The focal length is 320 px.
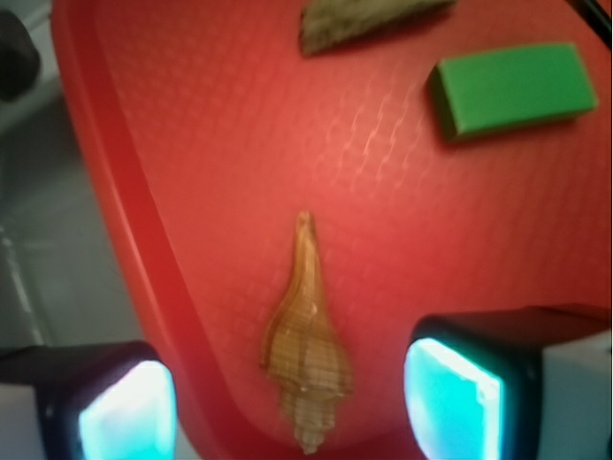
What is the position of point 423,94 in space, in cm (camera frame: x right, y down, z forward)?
(5.4, -5.7, 12.6)

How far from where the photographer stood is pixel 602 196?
0.380 feet

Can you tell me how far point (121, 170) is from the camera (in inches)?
5.15

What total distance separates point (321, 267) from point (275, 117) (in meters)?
0.066

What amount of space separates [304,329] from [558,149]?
0.124 m

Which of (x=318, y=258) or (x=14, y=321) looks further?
(x=14, y=321)

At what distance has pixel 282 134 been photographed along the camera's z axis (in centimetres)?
13.3

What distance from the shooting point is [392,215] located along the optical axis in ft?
0.415

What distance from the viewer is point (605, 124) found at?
0.380 feet

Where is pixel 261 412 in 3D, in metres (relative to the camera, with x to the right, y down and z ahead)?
(-0.012, 0.074, 0.129)

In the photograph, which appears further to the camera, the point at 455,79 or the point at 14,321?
the point at 14,321

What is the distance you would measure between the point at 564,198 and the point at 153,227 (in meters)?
0.169

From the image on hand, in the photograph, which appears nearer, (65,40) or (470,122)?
(470,122)

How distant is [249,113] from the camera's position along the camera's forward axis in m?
0.135

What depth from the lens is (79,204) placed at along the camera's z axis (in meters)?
0.148

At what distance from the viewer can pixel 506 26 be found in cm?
12.2

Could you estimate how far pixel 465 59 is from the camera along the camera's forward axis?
112 mm

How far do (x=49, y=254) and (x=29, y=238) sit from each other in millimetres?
16

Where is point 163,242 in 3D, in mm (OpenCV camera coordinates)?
(-55, 3, 135)

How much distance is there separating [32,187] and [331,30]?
0.533 ft

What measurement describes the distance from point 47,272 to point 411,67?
193 millimetres
